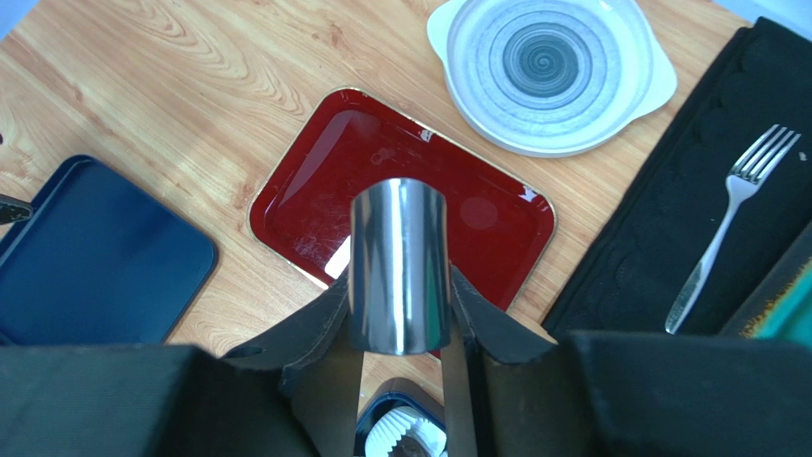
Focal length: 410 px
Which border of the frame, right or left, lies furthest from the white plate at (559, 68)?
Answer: left
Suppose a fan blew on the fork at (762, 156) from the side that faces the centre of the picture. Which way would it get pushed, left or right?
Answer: right
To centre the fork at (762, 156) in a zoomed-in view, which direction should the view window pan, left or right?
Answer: right
